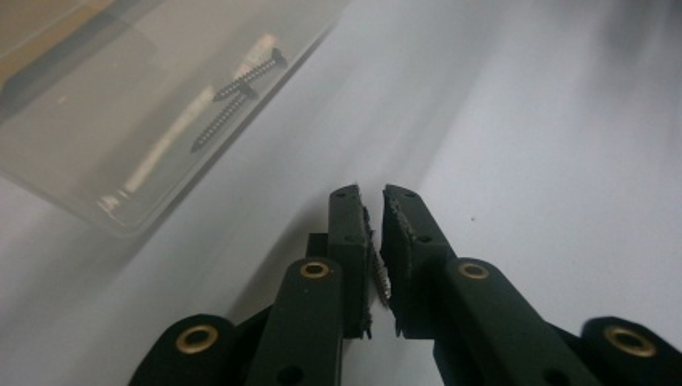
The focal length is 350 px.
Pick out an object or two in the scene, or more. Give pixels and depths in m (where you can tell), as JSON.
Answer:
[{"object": "thin dark metal screw", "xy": [378, 272], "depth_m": 0.097}, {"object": "clear plastic drawer", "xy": [103, 121]}]

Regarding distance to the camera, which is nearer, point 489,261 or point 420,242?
point 420,242

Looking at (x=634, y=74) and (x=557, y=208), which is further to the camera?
(x=634, y=74)

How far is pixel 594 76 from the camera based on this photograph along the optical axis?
16.4cm

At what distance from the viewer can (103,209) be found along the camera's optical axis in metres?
0.112

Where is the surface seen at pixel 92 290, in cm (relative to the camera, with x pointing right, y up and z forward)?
(-7.4, -2.9, 10.2)

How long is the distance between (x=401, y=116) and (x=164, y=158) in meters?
0.090

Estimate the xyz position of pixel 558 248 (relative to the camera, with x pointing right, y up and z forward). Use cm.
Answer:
(7.9, -2.0, 12.6)

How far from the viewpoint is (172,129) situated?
12.7 centimetres

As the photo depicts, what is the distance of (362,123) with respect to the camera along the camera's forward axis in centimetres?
13.9

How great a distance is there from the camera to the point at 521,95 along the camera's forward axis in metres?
0.154

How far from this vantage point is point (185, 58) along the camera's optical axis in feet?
0.460

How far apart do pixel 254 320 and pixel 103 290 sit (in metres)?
0.067

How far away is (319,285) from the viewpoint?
64mm

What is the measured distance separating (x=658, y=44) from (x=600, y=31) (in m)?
0.030

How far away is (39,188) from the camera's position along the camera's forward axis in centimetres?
11.2

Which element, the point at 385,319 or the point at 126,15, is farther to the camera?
the point at 126,15

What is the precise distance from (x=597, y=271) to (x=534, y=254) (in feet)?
0.077
